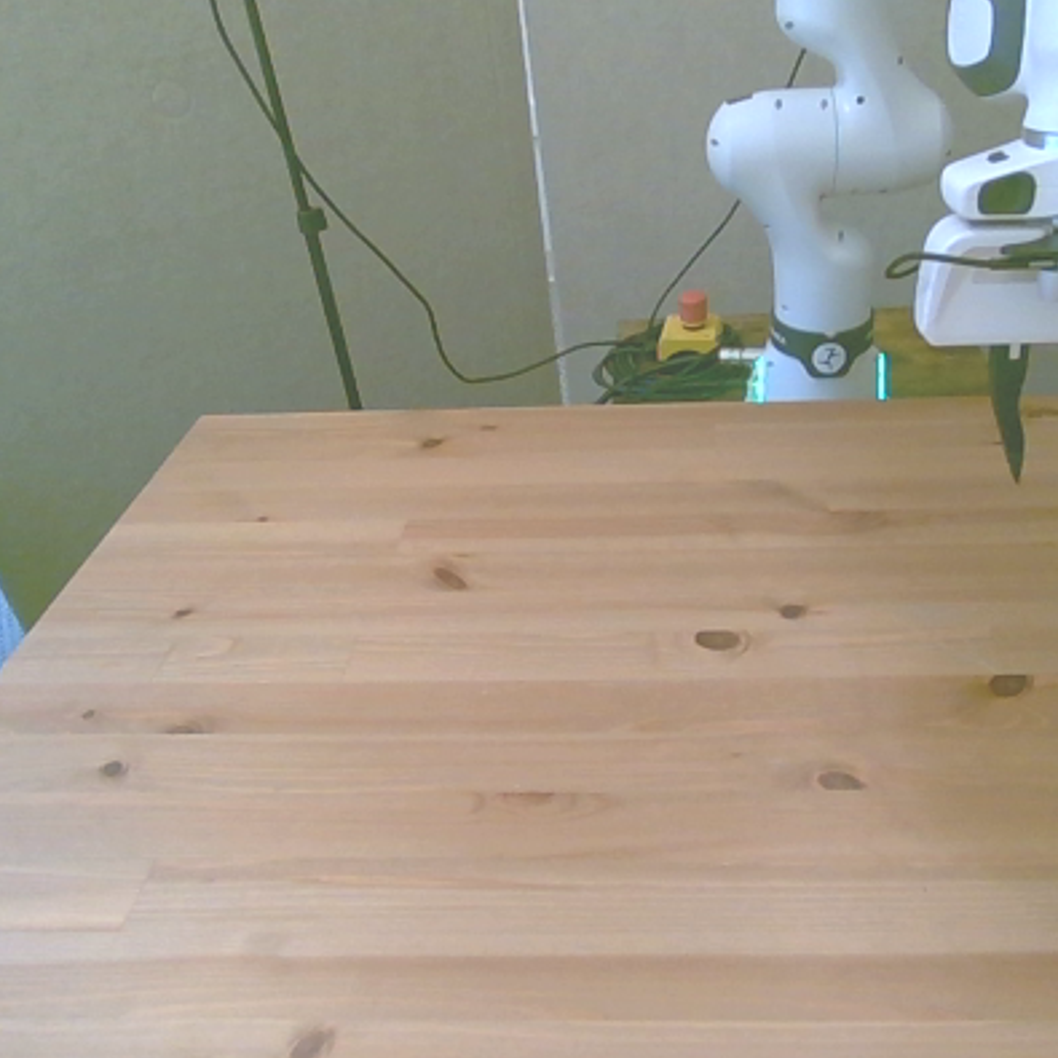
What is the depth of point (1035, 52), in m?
0.58
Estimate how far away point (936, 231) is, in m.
0.62
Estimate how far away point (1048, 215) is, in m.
0.59
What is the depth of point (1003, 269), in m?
0.62
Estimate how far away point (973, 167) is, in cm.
61.6
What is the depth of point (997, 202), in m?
0.59
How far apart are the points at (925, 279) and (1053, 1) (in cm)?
15.8
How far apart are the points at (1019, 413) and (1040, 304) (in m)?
0.07
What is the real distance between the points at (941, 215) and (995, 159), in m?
0.04
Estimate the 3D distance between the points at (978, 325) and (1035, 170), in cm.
9.6
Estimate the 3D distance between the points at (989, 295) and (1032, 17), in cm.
15.2
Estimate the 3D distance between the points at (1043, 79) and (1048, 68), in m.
0.008
